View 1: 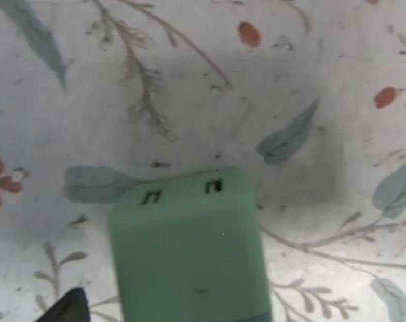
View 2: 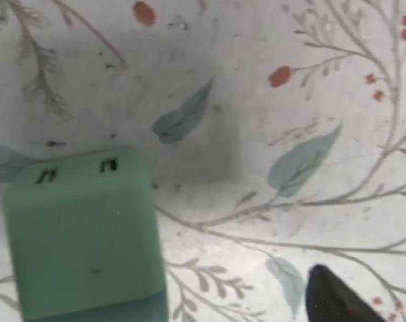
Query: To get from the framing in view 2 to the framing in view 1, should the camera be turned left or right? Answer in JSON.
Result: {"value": "left"}
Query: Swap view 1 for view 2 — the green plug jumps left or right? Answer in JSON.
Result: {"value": "left"}
